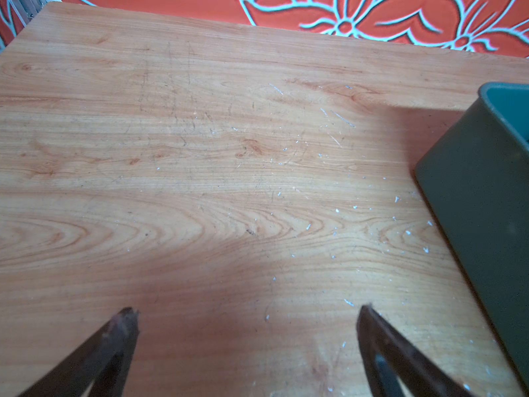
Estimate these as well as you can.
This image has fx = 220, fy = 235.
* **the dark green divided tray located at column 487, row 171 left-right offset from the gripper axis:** right 18 cm
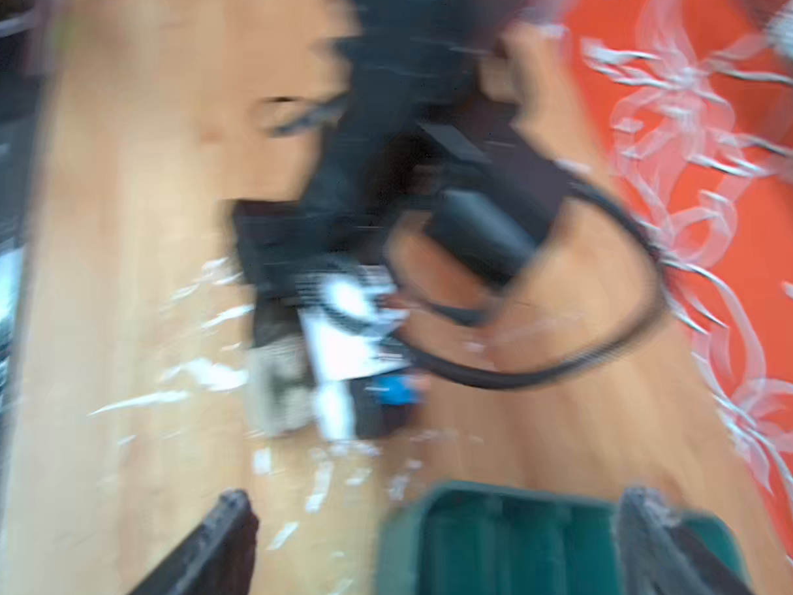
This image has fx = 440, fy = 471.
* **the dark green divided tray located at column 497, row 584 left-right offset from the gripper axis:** right 5 cm
